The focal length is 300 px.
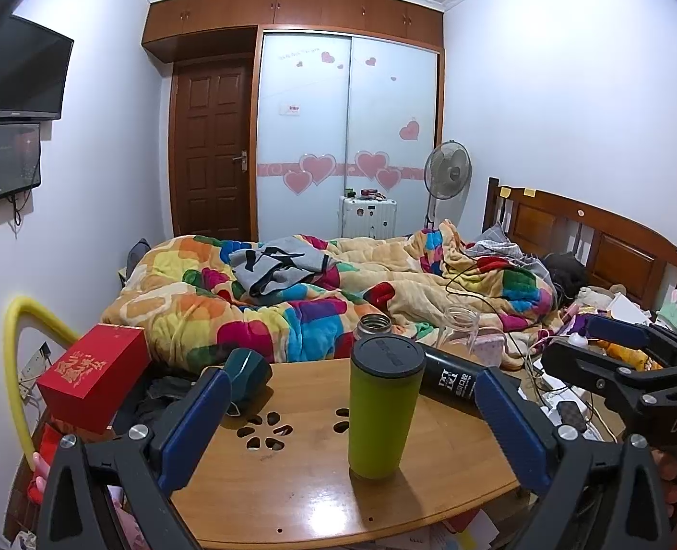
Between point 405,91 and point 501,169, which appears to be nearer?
point 501,169

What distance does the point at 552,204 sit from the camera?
1.21 metres

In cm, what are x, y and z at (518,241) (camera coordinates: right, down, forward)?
(106.1, -21.1, 151.2)

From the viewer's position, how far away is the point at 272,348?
0.68m

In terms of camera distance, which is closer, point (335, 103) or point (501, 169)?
point (501, 169)

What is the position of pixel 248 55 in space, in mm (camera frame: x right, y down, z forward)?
(-909, -2150, 2212)

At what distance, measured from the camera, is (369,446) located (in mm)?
256

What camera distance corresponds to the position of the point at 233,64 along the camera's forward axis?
2222 millimetres

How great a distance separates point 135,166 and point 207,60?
1301 millimetres

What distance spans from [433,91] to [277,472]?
9.006ft

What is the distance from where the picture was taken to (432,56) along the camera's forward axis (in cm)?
198.4

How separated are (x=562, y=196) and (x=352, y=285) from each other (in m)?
1.20

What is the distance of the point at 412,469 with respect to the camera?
0.30 meters

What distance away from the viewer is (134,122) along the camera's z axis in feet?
5.70

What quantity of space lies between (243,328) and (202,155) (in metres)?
2.53

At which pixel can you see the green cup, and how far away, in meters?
[385, 405], 0.231 meters

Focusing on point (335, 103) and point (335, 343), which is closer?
point (335, 343)

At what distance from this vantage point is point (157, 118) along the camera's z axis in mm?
2173
